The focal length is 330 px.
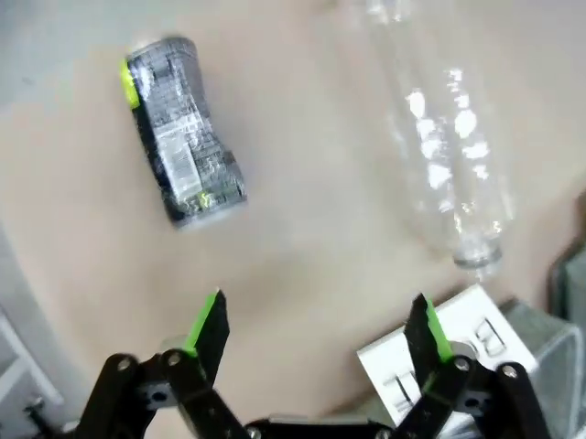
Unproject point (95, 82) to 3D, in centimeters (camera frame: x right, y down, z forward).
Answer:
(-14.6, -10.5, 19.9)

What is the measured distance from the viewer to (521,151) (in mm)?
284

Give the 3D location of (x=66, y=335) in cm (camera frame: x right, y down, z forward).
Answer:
(-18.7, 9.2, 21.9)

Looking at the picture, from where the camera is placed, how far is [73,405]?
227mm

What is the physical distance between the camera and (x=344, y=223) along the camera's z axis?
0.253 meters

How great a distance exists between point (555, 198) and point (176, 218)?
398mm

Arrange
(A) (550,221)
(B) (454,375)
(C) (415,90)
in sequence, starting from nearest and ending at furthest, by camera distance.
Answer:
(B) (454,375)
(C) (415,90)
(A) (550,221)

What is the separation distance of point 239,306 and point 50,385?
0.202 meters

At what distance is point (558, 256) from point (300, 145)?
35.0 cm

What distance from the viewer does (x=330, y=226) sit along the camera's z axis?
25.1 cm

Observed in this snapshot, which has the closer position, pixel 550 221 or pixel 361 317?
pixel 361 317

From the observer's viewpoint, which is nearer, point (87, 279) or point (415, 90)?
point (87, 279)

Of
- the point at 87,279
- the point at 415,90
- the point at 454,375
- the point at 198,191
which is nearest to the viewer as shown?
the point at 454,375

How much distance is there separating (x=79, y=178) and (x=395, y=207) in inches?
9.68

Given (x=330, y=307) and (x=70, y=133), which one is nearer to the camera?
(x=70, y=133)

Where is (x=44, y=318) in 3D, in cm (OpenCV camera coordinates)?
(-20.6, 7.8, 21.3)

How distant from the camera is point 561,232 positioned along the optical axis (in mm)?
316

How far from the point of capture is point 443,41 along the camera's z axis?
25.0 cm

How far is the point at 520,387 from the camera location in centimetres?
7.6

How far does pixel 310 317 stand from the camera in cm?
25.8

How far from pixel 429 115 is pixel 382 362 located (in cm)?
21.0

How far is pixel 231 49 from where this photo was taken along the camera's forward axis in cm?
21.7

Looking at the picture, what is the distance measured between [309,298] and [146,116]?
0.176 metres
